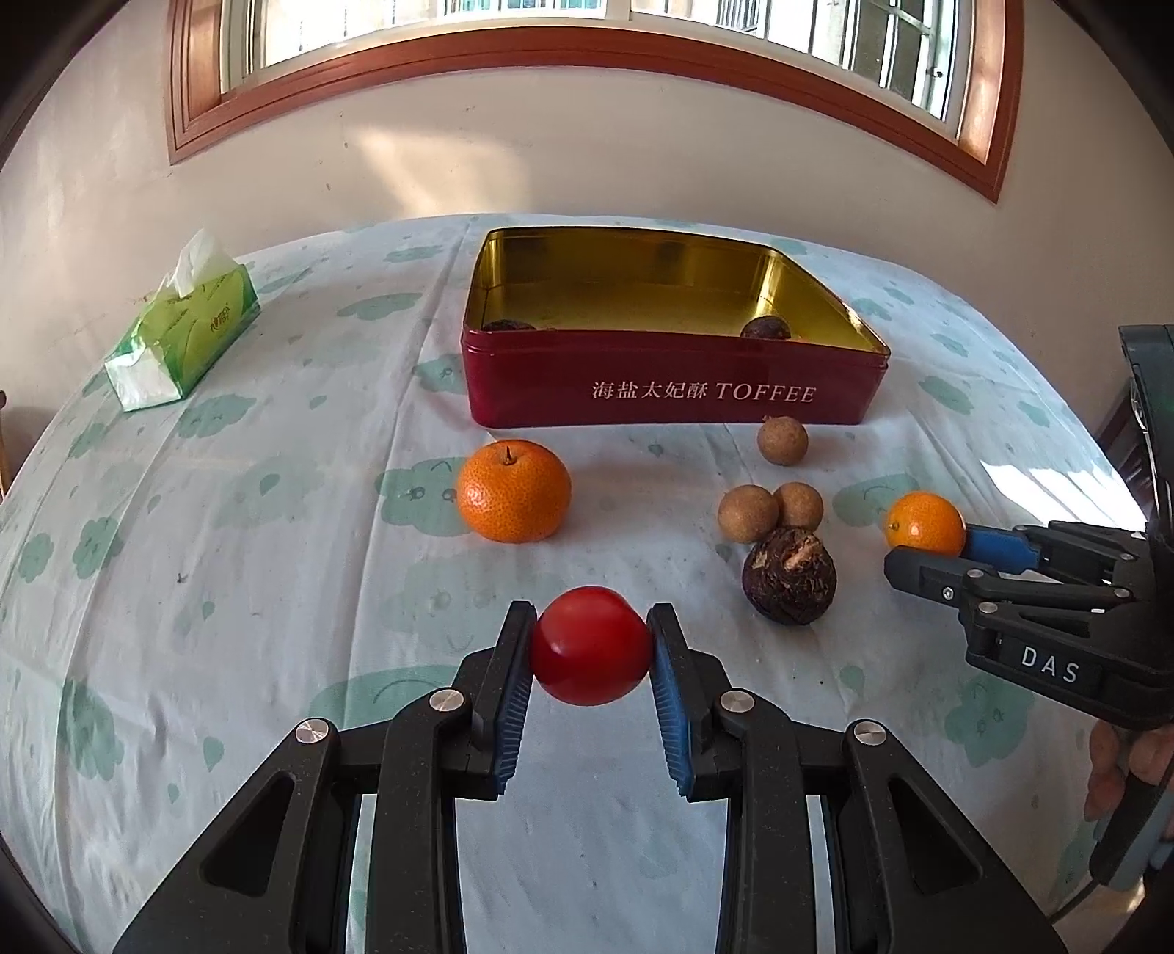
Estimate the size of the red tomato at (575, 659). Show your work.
Real size: about 2.9 cm
Opposite edges: (545, 688), (632, 608)
Apparent size = sqrt((632 - 545)^2 + (688 - 608)^2) = 118 px
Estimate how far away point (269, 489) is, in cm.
17.9
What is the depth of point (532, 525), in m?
0.157
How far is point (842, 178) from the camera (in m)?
0.517
